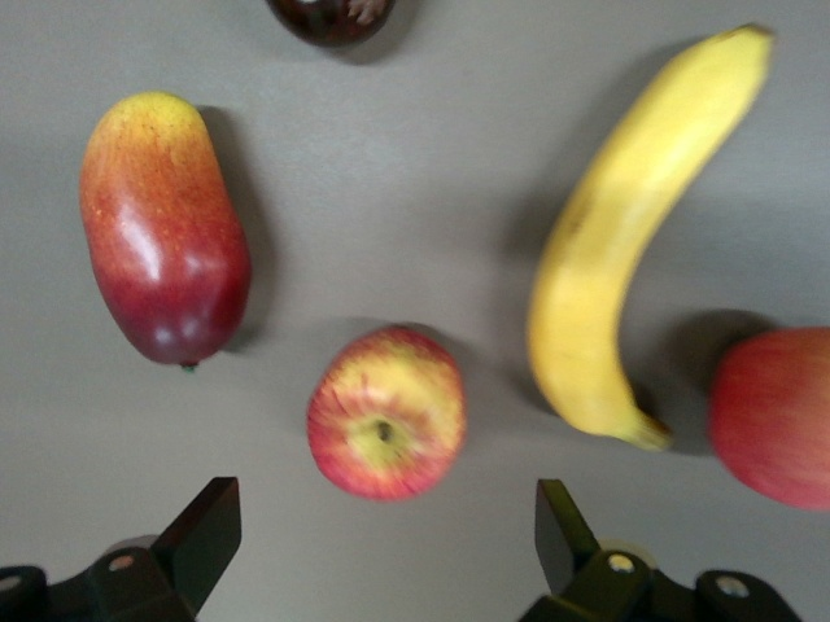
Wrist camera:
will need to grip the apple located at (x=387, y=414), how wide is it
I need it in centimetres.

It's about 6.6 centimetres across.

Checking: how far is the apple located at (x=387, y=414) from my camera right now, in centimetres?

20.7 centimetres from the camera.

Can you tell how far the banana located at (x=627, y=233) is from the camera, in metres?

Close to 0.205 metres.

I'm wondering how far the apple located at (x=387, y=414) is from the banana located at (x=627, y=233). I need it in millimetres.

I'd say 123 millimetres.

